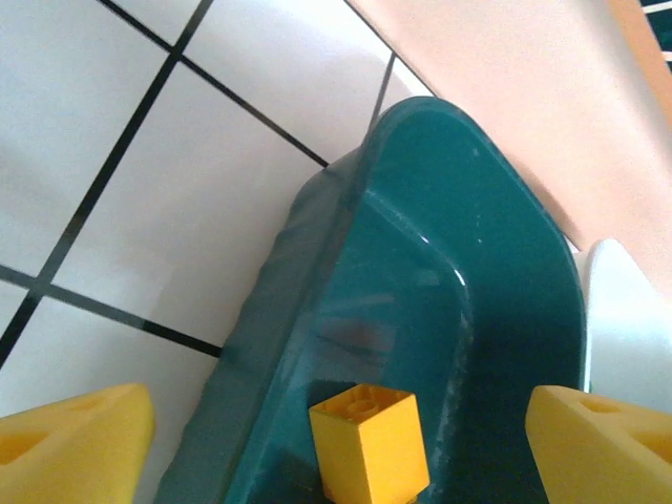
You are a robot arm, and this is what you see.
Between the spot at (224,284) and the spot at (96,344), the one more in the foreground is the spot at (96,344).
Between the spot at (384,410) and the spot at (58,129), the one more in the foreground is the spot at (58,129).
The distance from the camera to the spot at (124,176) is fourteen centimetres.
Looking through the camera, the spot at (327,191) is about fourteen centimetres away.
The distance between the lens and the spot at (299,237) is fourteen centimetres.
